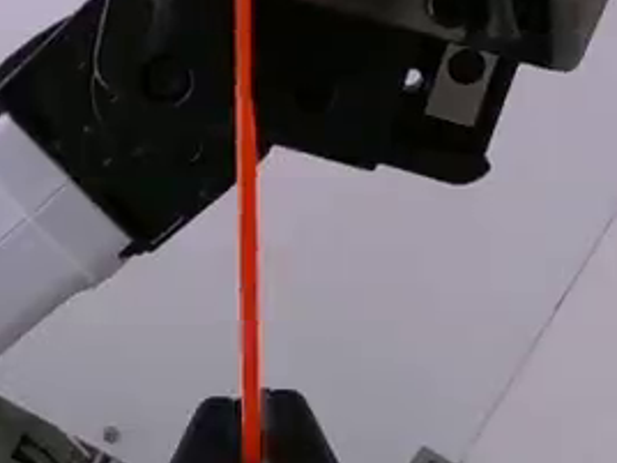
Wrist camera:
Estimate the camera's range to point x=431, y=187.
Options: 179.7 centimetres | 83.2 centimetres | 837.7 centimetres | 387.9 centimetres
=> 83.2 centimetres
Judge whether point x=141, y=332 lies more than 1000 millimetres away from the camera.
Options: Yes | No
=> No
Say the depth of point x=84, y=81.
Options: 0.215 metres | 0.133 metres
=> 0.215 metres
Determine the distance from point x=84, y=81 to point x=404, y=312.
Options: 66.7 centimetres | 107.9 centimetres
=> 66.7 centimetres
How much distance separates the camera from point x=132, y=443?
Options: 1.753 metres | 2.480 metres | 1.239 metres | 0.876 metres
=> 0.876 metres
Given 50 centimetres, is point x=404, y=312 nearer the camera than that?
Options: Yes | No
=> No
